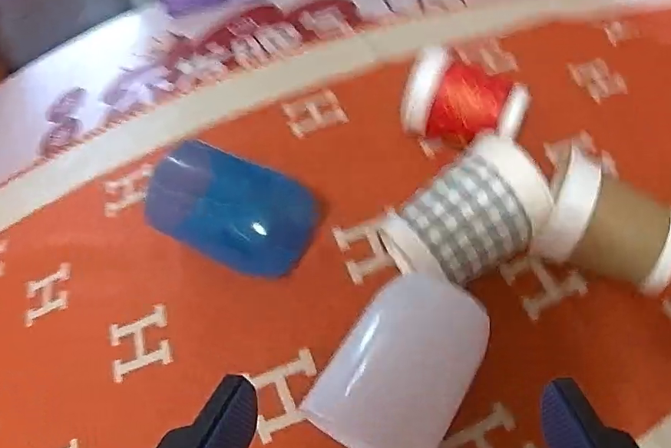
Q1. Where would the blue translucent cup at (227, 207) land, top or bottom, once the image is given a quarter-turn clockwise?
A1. top

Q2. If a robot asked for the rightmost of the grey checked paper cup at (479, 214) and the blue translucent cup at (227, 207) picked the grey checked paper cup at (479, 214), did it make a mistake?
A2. no

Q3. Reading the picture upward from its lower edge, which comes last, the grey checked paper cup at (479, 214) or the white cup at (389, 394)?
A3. the grey checked paper cup

